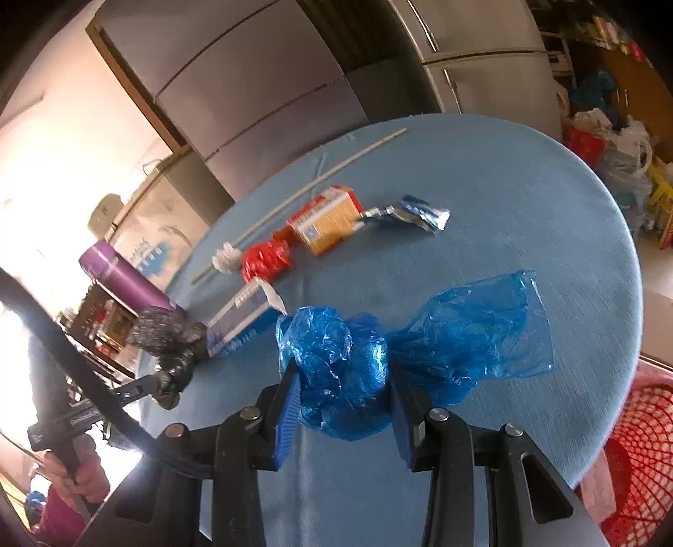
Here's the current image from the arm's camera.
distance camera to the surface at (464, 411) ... 137 mm
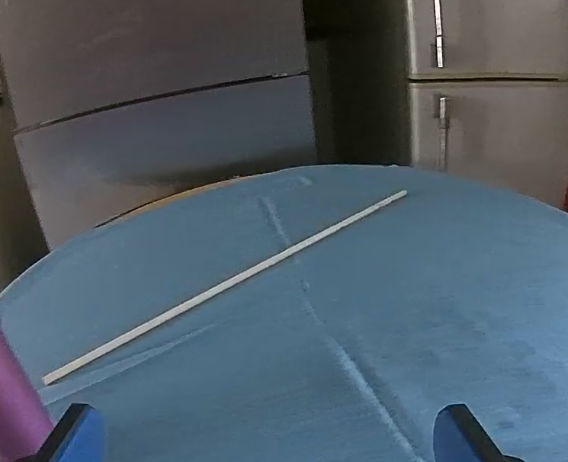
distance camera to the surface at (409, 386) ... 369 mm
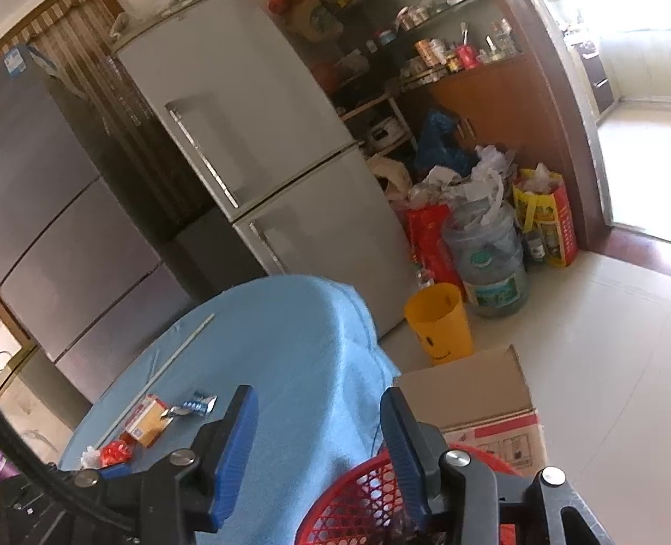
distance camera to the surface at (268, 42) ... 928 mm
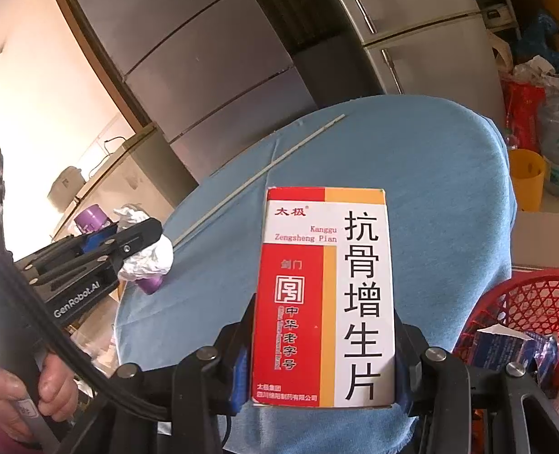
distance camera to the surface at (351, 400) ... 73 mm
